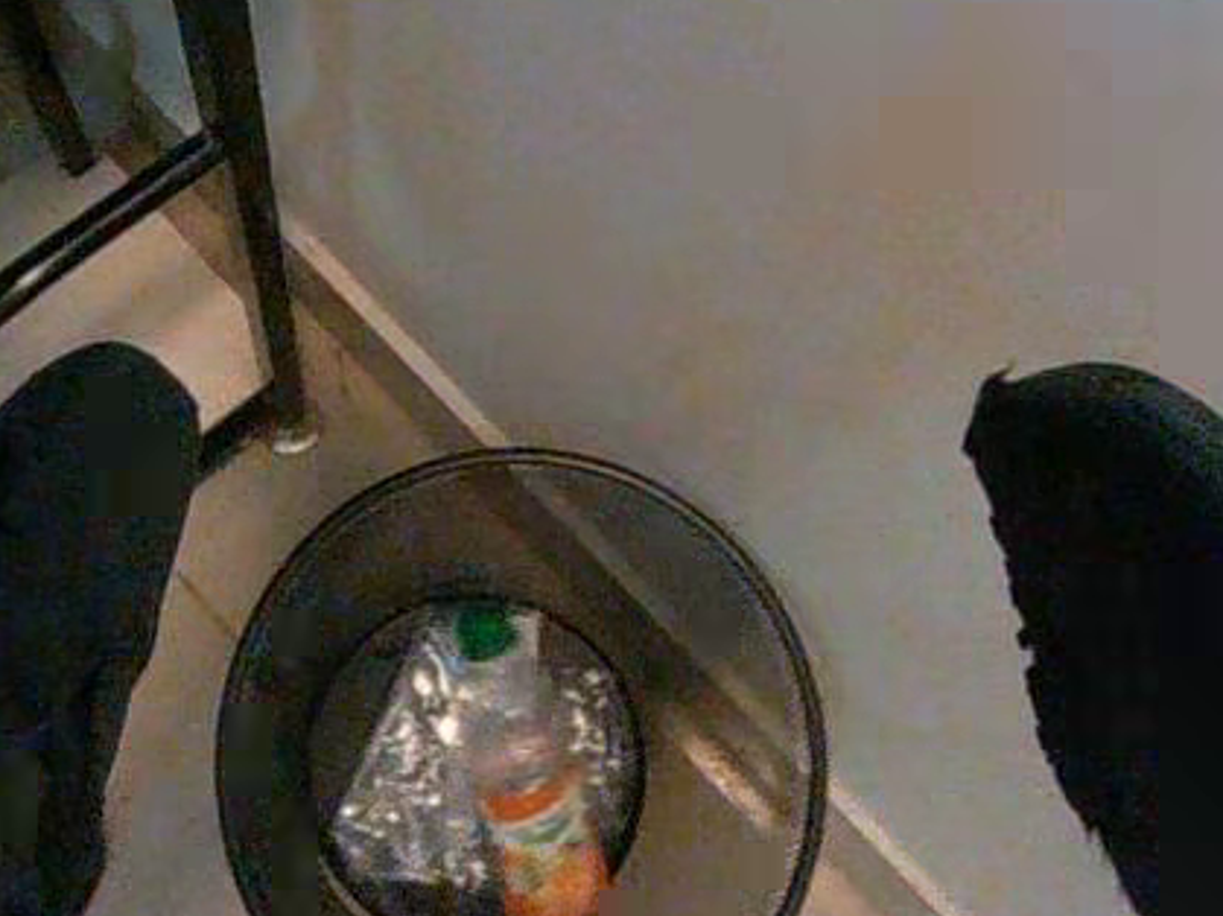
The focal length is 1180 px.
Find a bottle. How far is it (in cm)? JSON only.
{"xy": [535, 803], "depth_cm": 64.9}
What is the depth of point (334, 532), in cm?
53.6
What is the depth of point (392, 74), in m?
0.508
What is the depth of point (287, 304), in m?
0.643
